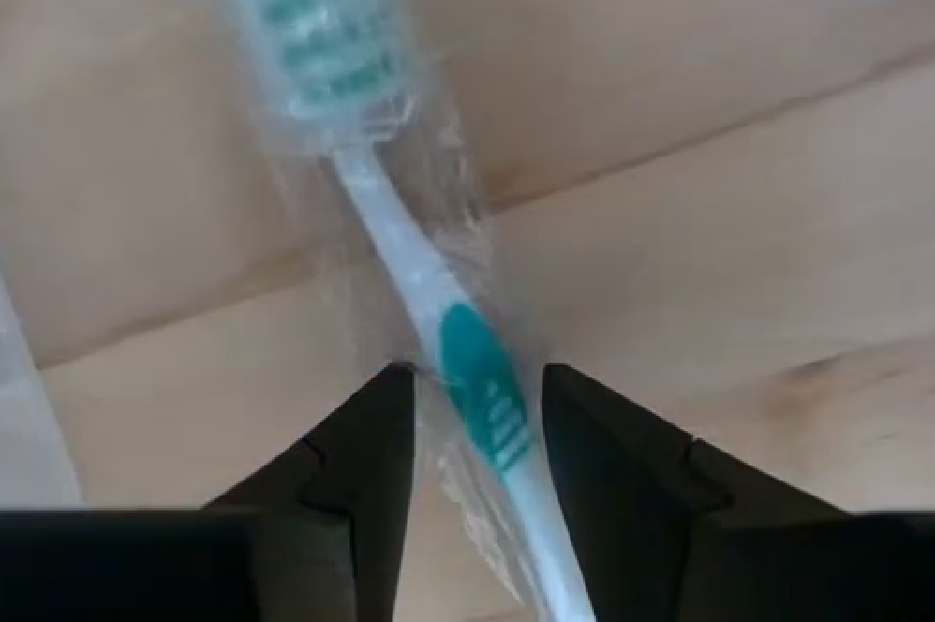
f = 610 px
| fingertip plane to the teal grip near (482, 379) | 6 millimetres. |
